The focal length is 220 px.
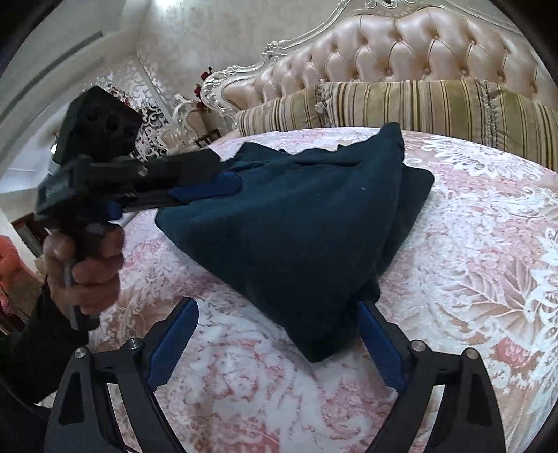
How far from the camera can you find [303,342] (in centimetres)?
11.5

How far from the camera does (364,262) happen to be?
0.118 metres

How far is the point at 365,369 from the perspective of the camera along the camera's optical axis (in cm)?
10.1

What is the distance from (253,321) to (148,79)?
3.250 meters

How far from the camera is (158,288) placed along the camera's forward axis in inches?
9.74

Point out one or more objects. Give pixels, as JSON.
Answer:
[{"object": "folded dark navy knit garment", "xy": [307, 229]}]

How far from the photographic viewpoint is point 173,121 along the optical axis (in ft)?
4.882

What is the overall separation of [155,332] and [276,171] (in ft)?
0.733

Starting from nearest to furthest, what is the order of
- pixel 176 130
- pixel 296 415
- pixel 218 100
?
pixel 296 415
pixel 218 100
pixel 176 130

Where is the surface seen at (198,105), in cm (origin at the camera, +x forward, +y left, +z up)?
(131.9, 58.0, 102.8)

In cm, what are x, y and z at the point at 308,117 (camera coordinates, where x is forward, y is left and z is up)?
(67.3, -11.7, 44.2)

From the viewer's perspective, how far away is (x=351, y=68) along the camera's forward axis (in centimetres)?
55.4

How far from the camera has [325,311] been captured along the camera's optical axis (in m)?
0.114

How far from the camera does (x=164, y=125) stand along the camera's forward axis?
7.641 feet

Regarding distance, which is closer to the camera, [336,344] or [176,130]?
[336,344]

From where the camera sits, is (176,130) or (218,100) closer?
(218,100)

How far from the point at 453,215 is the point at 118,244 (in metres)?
0.282

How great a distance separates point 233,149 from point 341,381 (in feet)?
1.935
